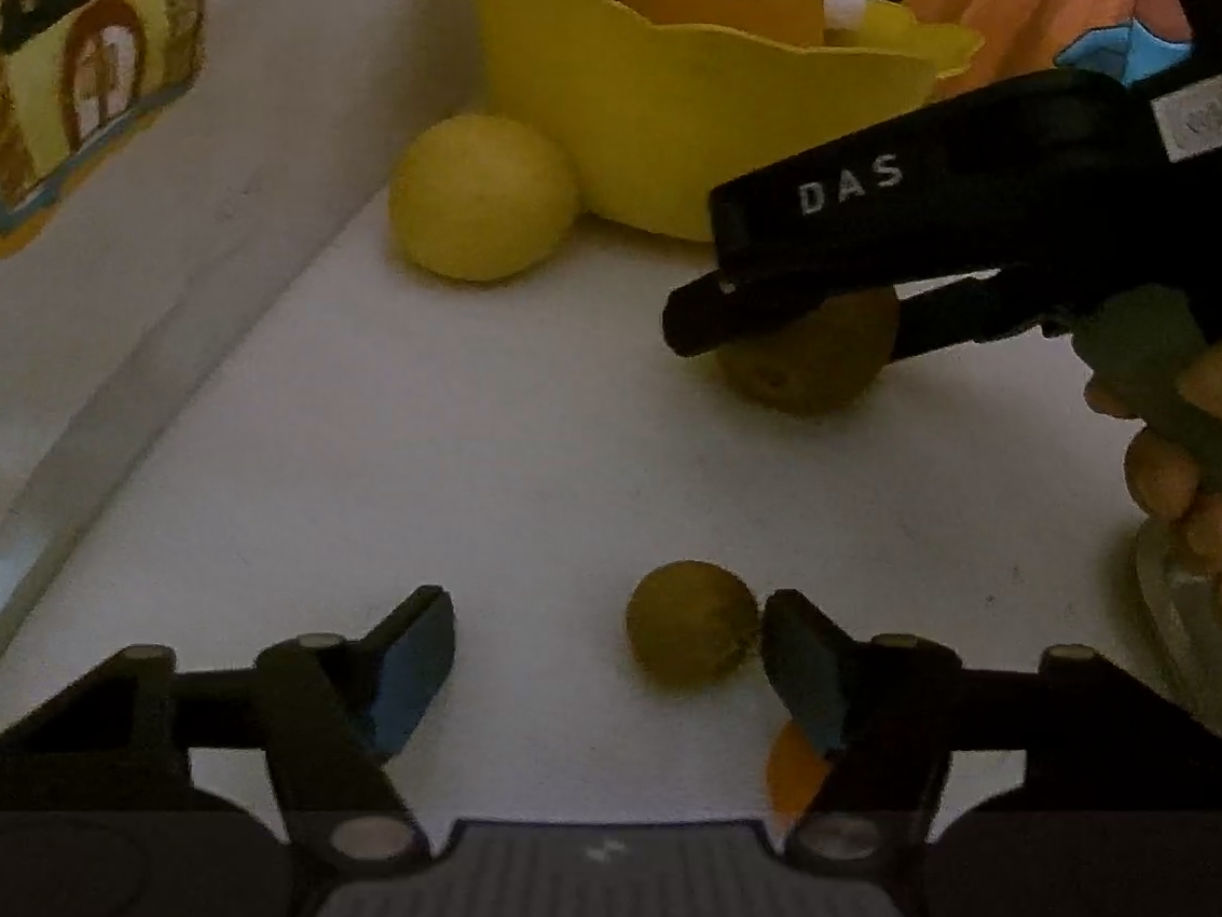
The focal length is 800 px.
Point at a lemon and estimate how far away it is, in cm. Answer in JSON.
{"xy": [482, 196], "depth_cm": 23.7}
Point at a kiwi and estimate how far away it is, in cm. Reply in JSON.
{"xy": [815, 354], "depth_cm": 21.5}
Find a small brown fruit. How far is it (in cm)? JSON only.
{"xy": [692, 623], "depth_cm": 15.2}
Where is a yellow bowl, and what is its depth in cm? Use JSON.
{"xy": [687, 118], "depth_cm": 23.8}
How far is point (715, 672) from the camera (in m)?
0.15
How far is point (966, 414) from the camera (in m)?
0.25
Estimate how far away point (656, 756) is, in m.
0.15
